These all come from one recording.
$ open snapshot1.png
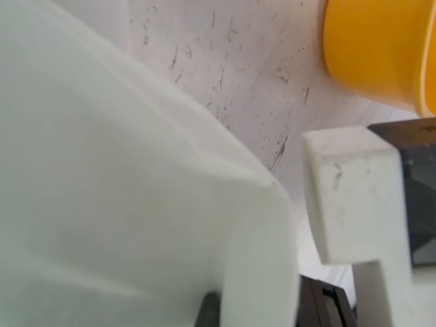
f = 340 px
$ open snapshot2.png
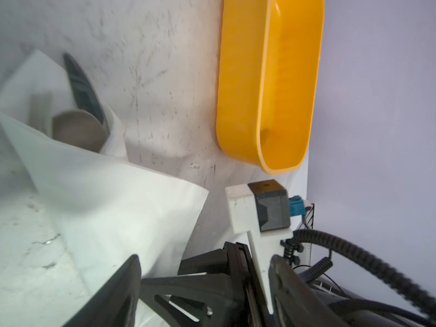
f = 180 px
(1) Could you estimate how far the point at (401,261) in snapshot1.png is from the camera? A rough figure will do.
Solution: 8 cm.
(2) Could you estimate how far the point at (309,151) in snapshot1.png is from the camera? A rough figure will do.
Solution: 9 cm.
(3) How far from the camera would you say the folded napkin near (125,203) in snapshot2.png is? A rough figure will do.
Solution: 15 cm.
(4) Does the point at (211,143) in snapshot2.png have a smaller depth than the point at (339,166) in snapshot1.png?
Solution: No.
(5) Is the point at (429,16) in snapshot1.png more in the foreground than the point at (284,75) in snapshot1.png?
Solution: Yes.
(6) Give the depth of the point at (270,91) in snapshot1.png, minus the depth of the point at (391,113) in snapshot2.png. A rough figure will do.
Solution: -27 cm.
